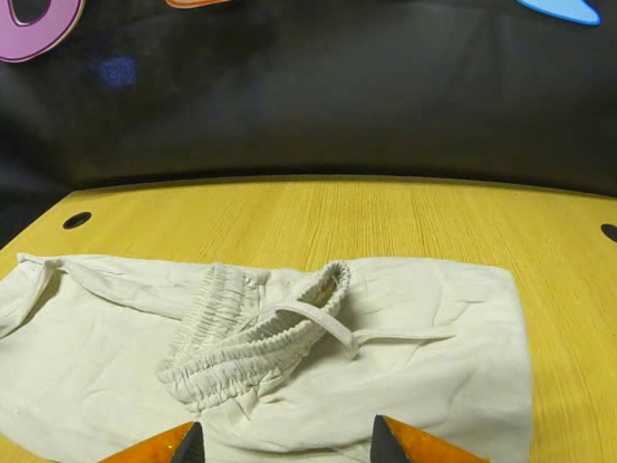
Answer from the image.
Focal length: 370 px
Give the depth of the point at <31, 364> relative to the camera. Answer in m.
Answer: 0.262
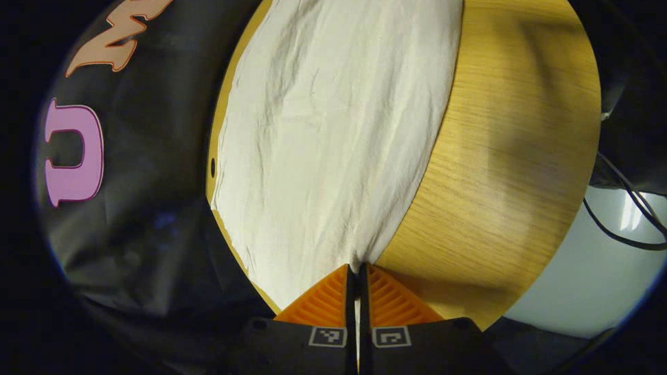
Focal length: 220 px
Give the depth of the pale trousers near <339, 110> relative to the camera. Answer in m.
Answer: 0.139
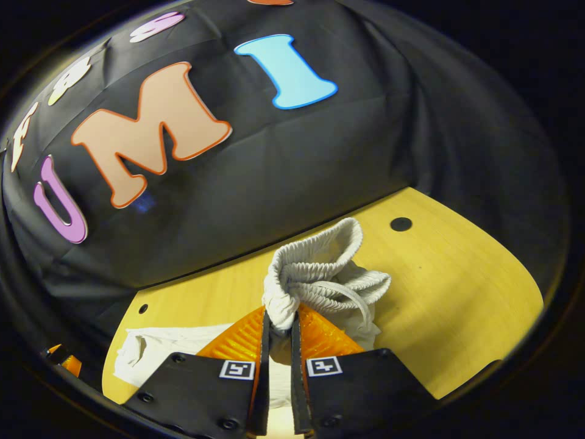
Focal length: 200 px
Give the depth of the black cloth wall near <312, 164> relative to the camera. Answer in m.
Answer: 0.388
